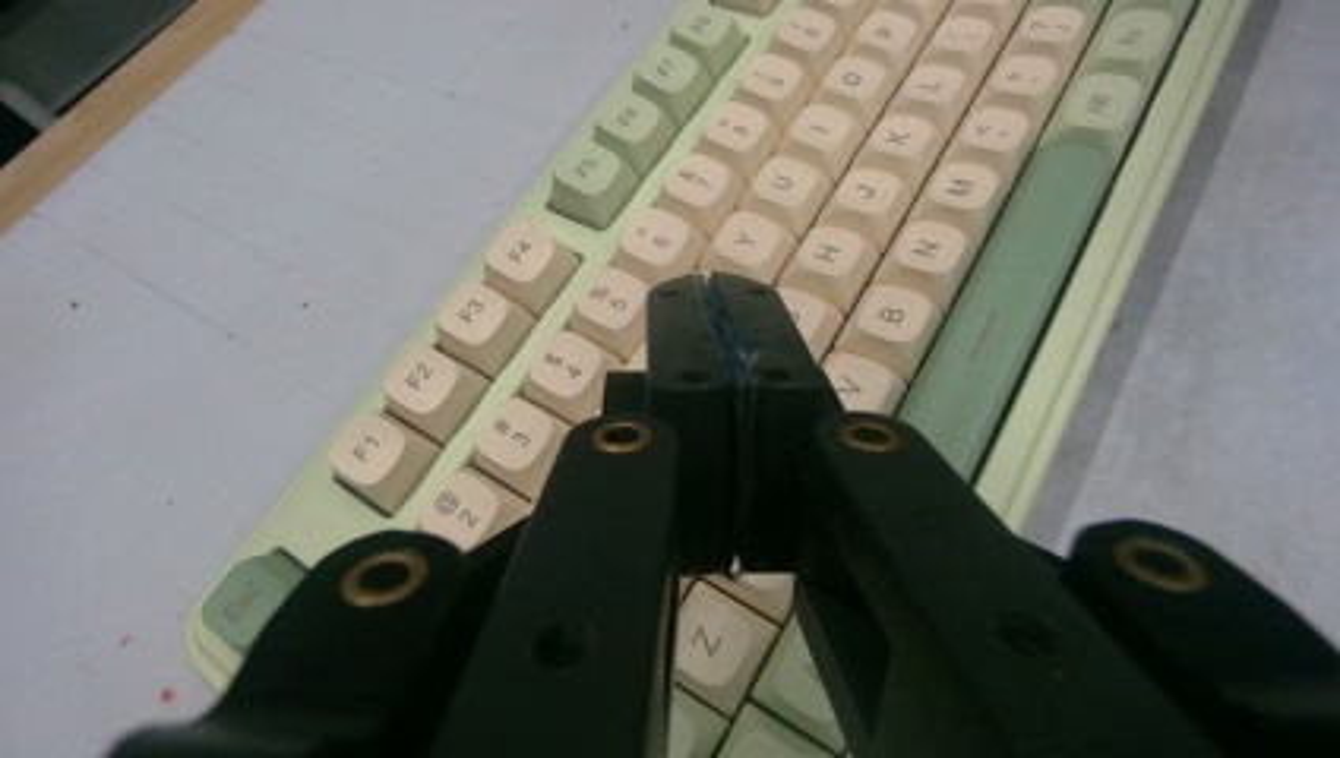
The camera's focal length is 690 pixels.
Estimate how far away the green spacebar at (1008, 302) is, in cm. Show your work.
Actual span ≈ 1.7 cm
Edge pixels: (967, 282), (1044, 319)
Span in the image = √((1044 - 967)² + (319 - 282)²) = 85 px
Distance from the camera = focal length · actual span / span in the image = 690 · 1.7 / 85 = 13.8 cm
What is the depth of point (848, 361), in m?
0.141
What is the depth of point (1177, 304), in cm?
16.2
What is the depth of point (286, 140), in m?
0.276
